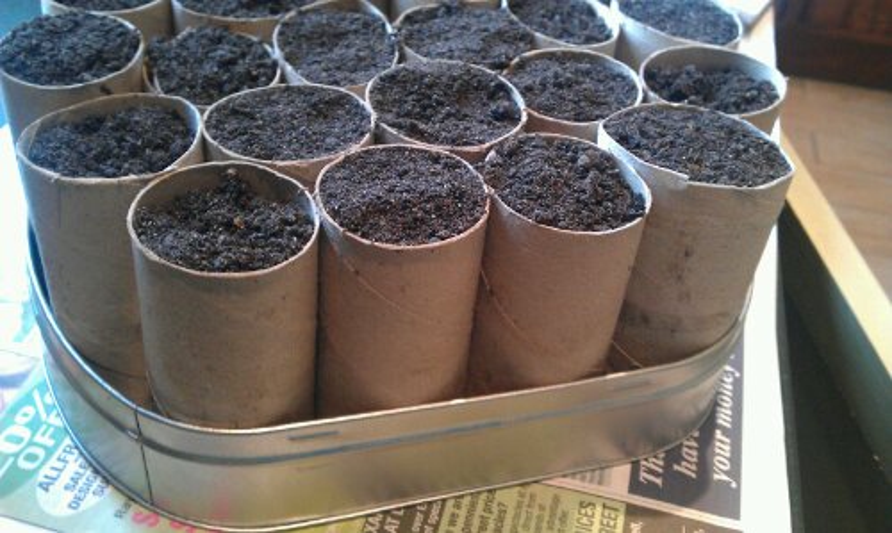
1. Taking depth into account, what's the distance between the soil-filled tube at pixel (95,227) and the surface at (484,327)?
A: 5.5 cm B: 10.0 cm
B: 10.0 cm
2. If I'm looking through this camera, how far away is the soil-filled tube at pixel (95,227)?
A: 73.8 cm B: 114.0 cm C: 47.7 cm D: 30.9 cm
D: 30.9 cm
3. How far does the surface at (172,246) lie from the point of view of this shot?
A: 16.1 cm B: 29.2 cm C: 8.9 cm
B: 29.2 cm
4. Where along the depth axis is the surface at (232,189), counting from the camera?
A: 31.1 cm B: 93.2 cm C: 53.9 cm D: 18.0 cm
A: 31.1 cm
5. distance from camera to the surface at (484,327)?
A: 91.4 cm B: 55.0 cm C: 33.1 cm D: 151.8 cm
C: 33.1 cm
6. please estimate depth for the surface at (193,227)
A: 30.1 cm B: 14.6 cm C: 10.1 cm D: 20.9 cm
A: 30.1 cm
